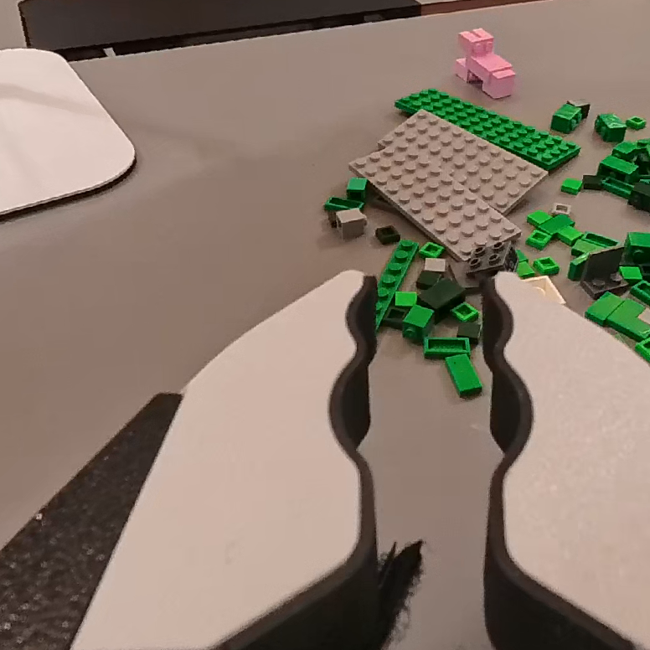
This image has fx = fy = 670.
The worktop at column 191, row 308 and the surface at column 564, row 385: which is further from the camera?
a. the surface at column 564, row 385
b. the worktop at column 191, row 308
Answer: b
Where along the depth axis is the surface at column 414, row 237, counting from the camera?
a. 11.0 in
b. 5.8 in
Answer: a
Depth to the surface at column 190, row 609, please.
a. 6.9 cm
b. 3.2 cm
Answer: a
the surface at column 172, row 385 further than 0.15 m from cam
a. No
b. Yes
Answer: b
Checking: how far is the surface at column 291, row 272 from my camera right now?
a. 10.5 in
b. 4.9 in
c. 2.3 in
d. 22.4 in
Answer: a
